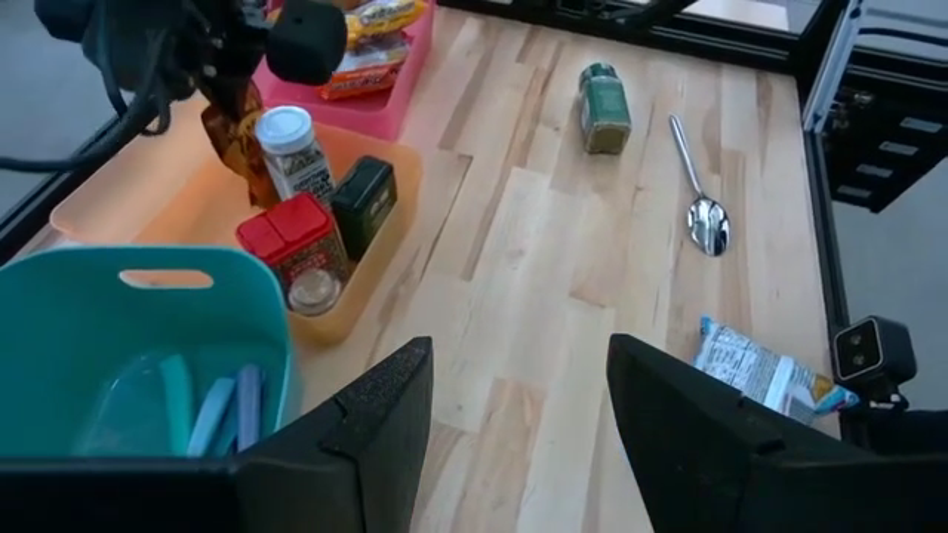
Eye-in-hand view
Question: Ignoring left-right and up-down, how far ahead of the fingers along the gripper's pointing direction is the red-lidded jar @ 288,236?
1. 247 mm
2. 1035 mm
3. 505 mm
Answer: 1.

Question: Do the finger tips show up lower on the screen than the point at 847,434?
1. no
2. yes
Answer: 1.

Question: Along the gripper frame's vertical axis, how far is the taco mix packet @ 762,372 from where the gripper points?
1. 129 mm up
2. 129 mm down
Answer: 2.

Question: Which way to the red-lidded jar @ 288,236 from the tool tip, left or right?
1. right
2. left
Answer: 2.

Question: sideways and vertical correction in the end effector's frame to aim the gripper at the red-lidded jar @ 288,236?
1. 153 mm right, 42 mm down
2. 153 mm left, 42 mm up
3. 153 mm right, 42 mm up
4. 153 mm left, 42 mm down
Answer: 4.

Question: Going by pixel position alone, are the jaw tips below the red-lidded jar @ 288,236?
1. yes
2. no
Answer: 1.

